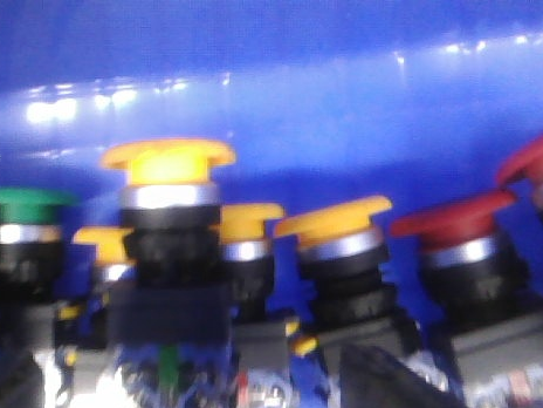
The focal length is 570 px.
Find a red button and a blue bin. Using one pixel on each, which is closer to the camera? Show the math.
Red button: pixel (447, 225), depth ≈ 17.6 cm
Blue bin: pixel (343, 100), depth ≈ 21.1 cm
Comparison: 17.6 < 21.1
Answer: red button
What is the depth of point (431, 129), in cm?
20.6
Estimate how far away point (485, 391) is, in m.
0.175
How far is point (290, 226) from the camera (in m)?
0.183
